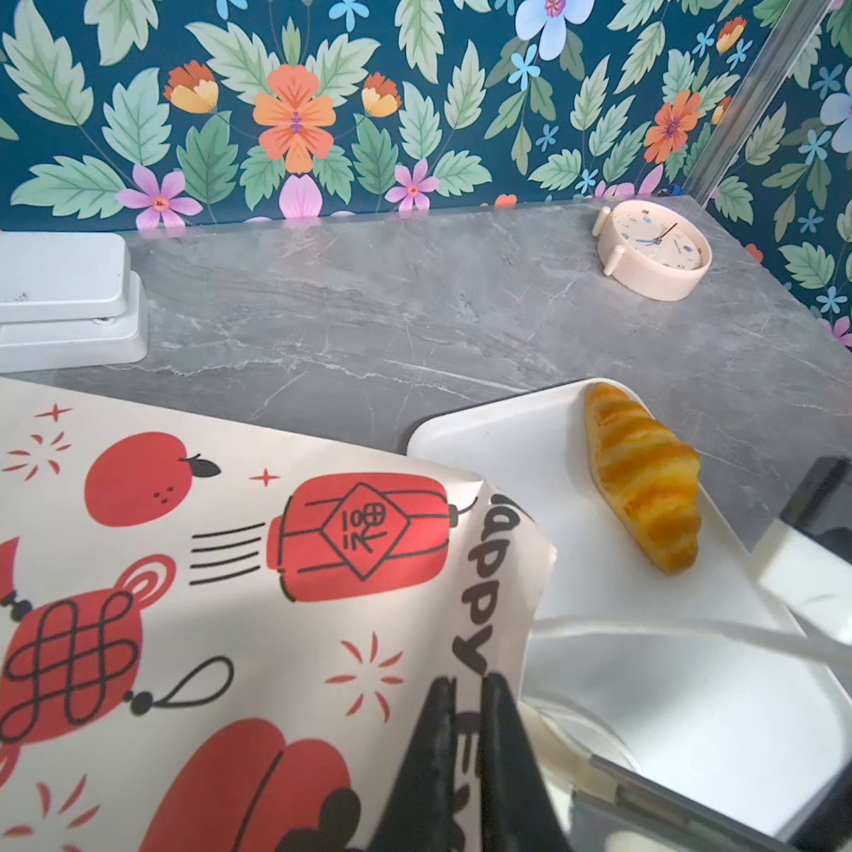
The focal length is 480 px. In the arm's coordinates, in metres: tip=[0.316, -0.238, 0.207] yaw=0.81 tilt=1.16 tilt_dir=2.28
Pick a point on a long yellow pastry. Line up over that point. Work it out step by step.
Long yellow pastry: at (643, 466)
Spot straight below the gripper: (381, 791)
Error right in the picture ≈ 0.158 m
Error up in the picture ≈ 0.173 m
Picture right, in the arm's axes = (cos(yaw), sin(yaw)) = (cos(0.81), sin(0.81)) = (0.689, 0.724)
Picture up, in the arm's axes = (-sin(yaw), cos(yaw)) = (-0.724, 0.689)
Move = error right * picture right + error up * picture up = 0.158 * (0.689, 0.724) + 0.173 * (-0.724, 0.689) = (-0.016, 0.234) m
Target = tip + move = (0.316, -0.238) + (-0.016, 0.234) = (0.300, -0.004) m
Length of the move = sqrt((-0.016)^2 + 0.234^2) = 0.235 m
Lined up to begin with (within 0.02 m)? 0.235 >= 0.02, so no
